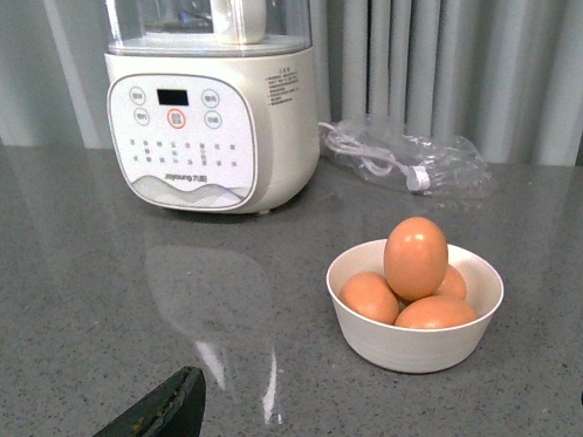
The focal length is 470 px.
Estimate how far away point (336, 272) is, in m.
0.33
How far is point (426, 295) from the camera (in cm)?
30.9
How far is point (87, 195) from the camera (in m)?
0.58
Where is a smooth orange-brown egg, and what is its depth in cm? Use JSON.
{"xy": [438, 311], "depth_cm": 29.0}
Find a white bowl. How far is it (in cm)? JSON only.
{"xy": [405, 350], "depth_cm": 28.2}
